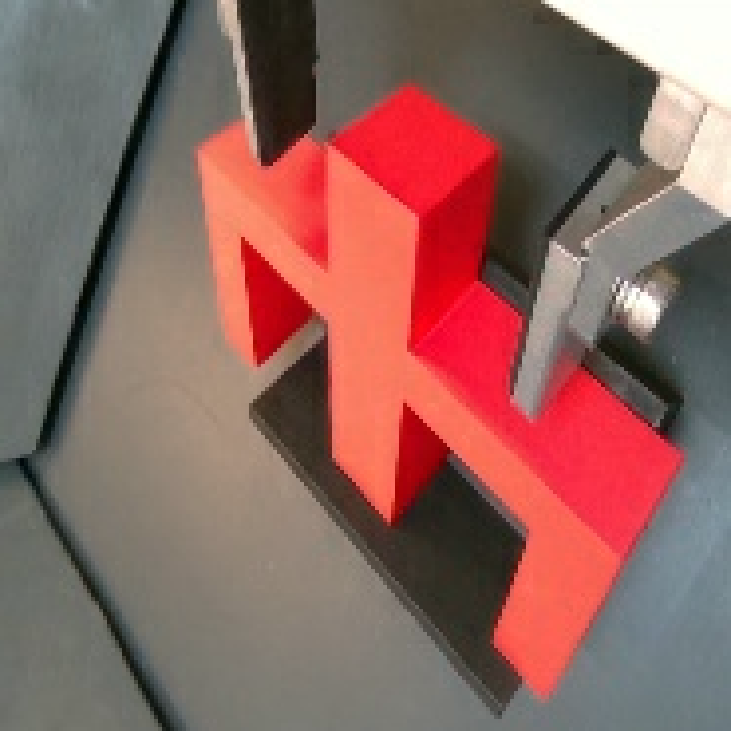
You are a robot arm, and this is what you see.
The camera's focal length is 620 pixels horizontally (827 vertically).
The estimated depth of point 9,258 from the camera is 12.8 in.
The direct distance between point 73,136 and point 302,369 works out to 6.5 in.
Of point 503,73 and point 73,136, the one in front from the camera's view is point 503,73.
